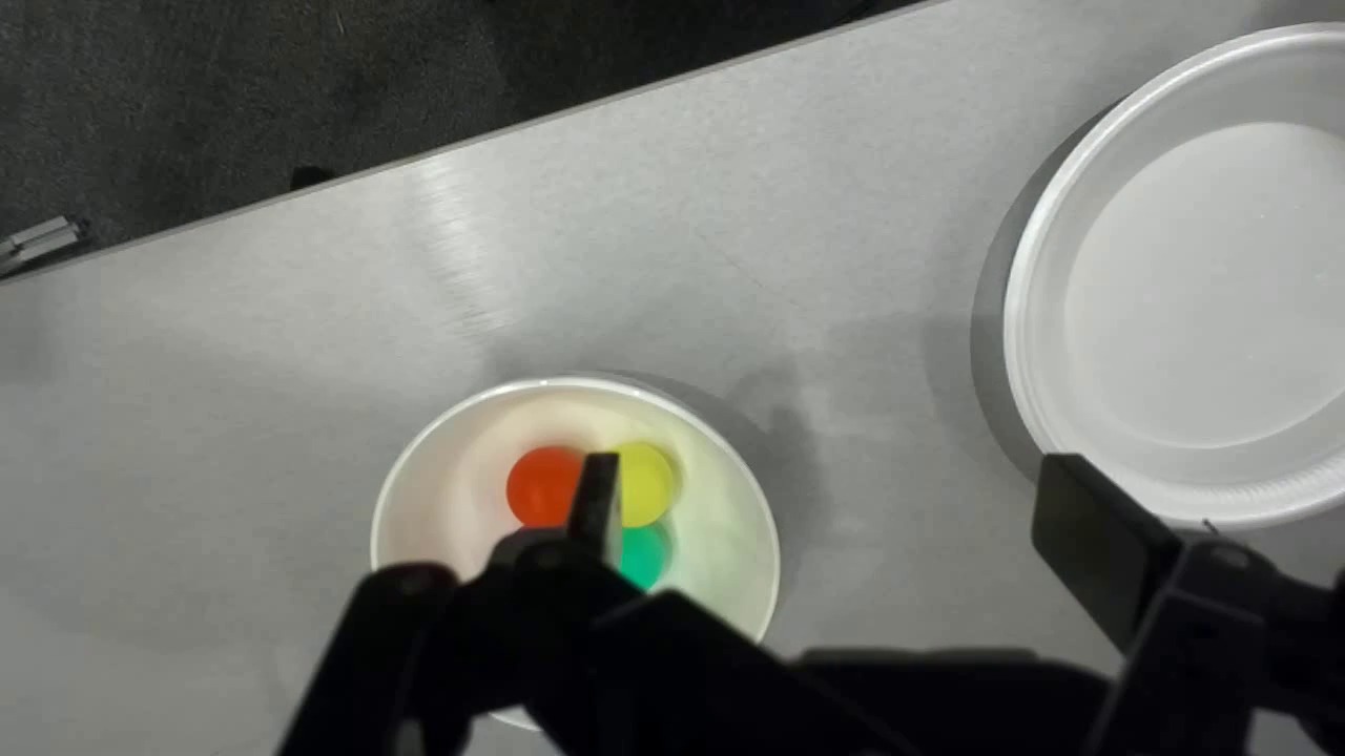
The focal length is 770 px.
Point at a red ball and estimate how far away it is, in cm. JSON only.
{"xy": [543, 476], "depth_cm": 36.2}
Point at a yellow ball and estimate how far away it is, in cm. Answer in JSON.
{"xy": [646, 468], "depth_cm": 35.8}
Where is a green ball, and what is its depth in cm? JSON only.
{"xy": [642, 539], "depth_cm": 37.2}
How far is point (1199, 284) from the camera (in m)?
0.361
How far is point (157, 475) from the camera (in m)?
0.404
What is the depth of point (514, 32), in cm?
101.6
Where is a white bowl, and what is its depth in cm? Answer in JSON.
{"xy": [441, 512], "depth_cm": 36.5}
